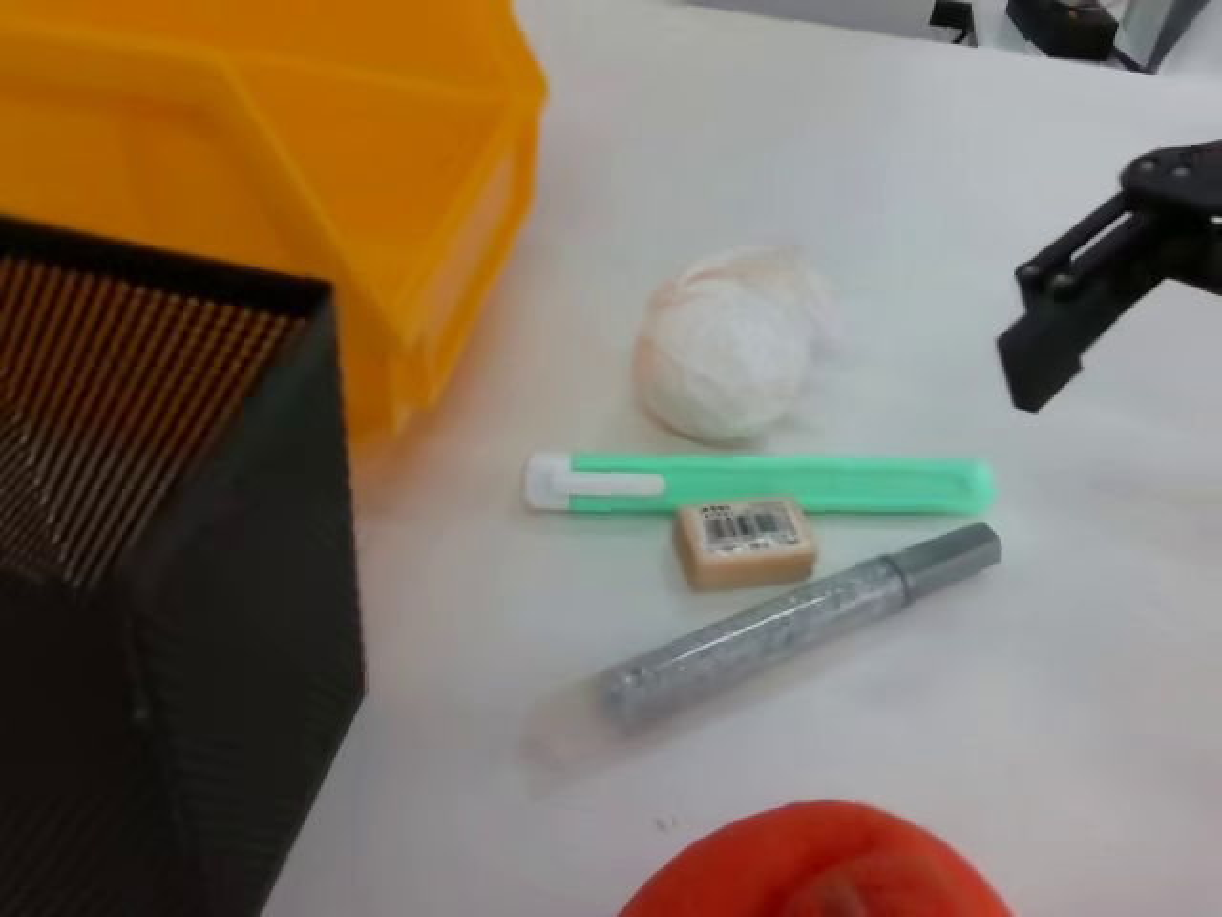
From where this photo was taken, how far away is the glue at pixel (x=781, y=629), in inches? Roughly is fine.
about 11in
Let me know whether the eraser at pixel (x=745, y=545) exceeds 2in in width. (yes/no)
no
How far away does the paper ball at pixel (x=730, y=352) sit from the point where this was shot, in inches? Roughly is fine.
about 12in
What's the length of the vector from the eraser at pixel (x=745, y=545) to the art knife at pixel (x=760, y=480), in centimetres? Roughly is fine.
about 3cm
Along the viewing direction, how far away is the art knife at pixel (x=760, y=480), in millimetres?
about 315mm
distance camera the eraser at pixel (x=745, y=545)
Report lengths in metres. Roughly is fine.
about 0.29m
